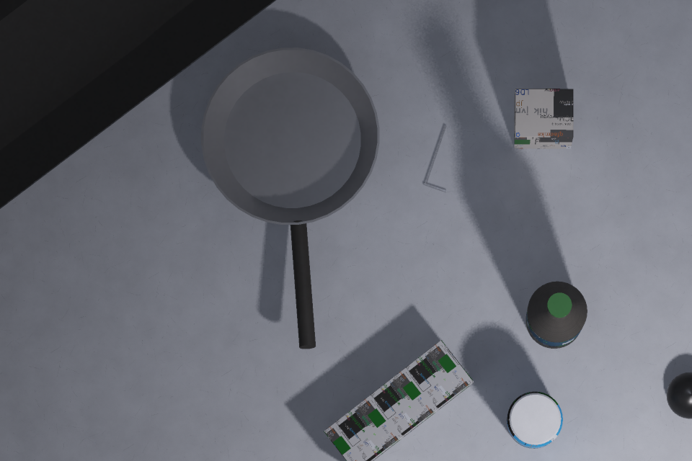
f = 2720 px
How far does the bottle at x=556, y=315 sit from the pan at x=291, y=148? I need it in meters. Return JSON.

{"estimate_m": 0.52}

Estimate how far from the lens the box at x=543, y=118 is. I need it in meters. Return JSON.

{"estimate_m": 3.54}

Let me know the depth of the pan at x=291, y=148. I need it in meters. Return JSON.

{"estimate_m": 3.67}

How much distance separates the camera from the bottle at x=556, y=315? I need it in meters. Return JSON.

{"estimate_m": 3.34}

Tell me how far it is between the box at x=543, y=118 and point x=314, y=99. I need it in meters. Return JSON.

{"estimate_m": 0.33}

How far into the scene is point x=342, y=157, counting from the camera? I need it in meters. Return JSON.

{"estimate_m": 3.67}

